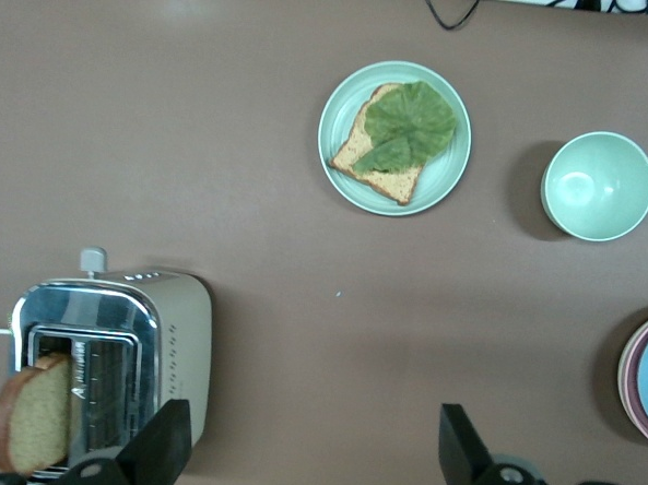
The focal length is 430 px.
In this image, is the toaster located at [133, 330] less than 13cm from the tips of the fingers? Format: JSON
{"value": false}
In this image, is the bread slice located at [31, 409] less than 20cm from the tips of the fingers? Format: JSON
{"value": false}
